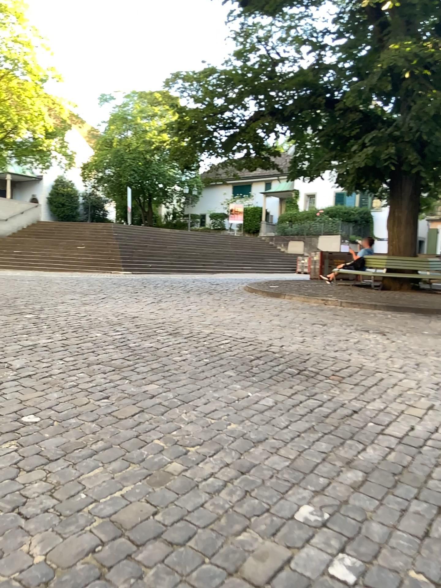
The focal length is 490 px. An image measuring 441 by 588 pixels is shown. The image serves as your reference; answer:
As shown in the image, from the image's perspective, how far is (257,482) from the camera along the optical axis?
2.47m

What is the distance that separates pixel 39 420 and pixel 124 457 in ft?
2.51

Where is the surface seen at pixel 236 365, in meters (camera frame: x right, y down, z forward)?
(0.16, 0.72, 4.48)

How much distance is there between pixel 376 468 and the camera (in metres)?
2.67

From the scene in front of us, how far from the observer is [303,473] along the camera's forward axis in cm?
258

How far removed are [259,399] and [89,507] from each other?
1.69 metres

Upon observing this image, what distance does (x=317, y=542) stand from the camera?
80.3 inches

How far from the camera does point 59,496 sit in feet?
7.43

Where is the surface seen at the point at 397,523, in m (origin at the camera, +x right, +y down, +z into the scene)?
(0.80, 1.06, 2.19)

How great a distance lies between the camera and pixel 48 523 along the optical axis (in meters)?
2.06

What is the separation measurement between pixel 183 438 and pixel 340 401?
133 cm

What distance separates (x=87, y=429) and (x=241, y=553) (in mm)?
1386

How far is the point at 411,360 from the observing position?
485cm

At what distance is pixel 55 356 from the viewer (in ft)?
14.9

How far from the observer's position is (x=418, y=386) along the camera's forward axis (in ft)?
13.4

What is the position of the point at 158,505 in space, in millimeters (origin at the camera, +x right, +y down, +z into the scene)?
(-281, 1000, 2232)

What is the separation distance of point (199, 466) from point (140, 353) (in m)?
2.25
